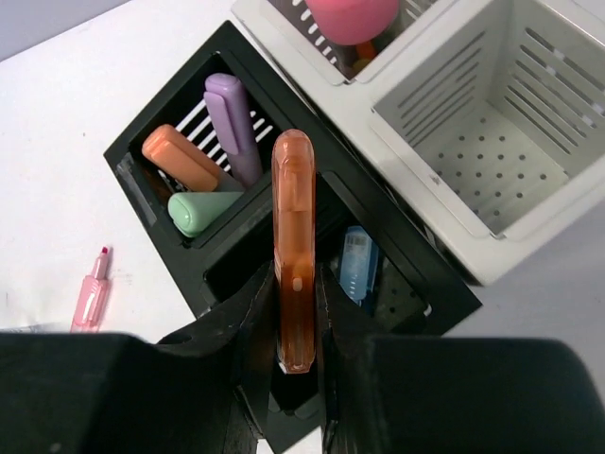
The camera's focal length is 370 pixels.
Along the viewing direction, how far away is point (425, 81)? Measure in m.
0.170 m from the camera.

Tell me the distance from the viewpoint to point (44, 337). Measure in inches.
The depth is 1.4 in.

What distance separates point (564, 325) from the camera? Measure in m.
The depth is 0.234 m.

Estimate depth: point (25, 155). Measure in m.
Maybe 0.445 m.

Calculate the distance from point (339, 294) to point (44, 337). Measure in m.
I get 0.081 m.

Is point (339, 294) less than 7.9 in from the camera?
yes

